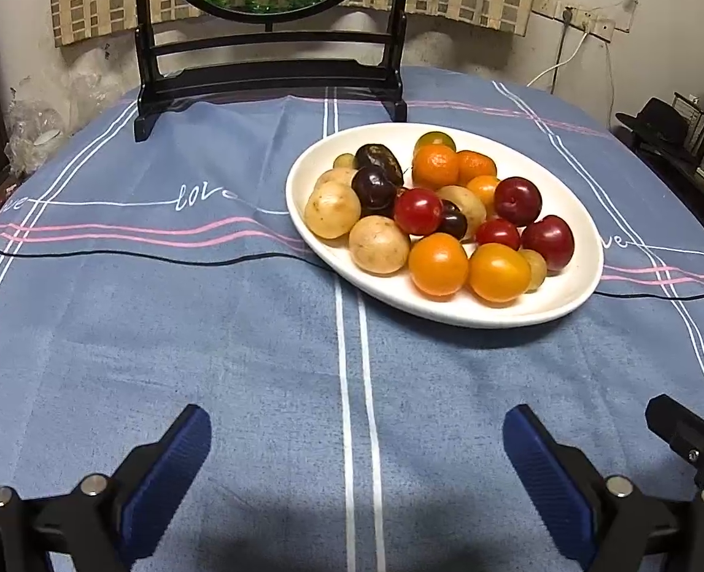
What's the range from the camera to point (599, 395)? Use millimetres.
Answer: 199
How far away from the viewer does point (638, 193) sit? Use millimetres.
Answer: 381
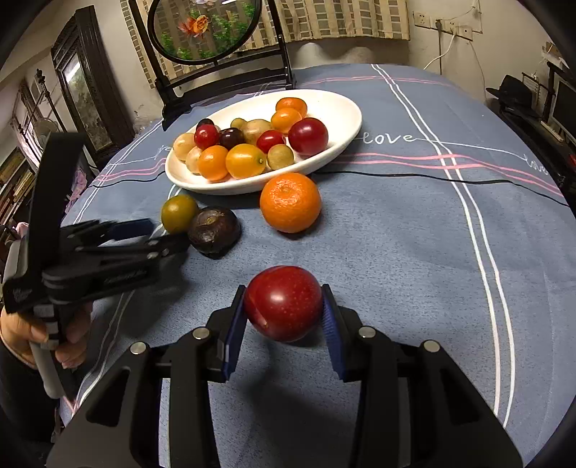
What's the range from the camera to point (289, 157)? Use millimetres.
Answer: 205
How far away from the viewer does point (453, 286) sit? Use millimetres.
Answer: 115
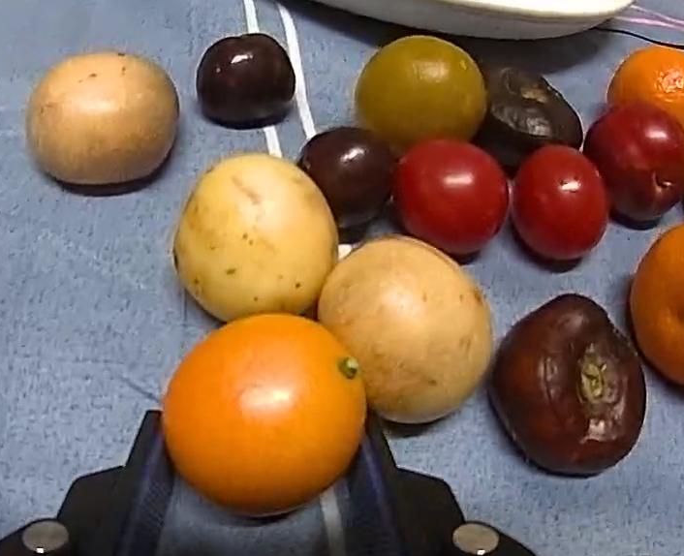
What's the range from the camera to point (275, 295)? Use millimetres.
Answer: 125
How far away from the viewer does point (573, 501) sit? Use millimetres.
Answer: 130
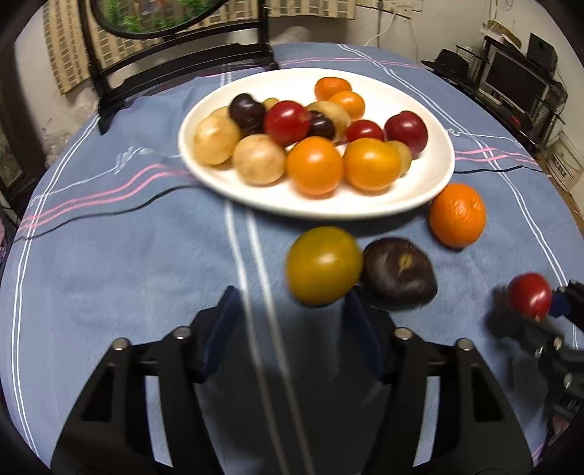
What's the range from the camera to point (347, 297)? Use millimetres.
Answer: 114
How far away from the viewer does point (440, 288) sit? Use millimetres.
Answer: 121
